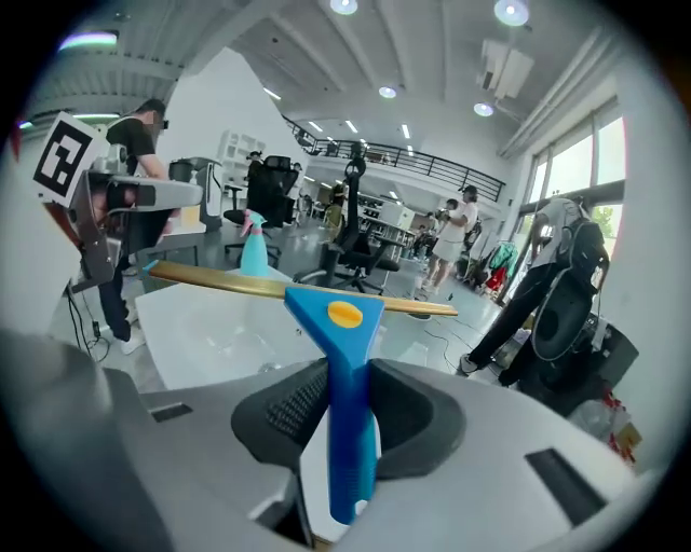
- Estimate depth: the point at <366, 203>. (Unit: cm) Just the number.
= 647
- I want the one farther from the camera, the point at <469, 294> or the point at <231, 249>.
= point at <469, 294>
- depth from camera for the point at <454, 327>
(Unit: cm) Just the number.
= 184
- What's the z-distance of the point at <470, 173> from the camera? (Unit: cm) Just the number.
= 439
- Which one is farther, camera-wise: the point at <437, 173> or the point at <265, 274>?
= point at <437, 173>
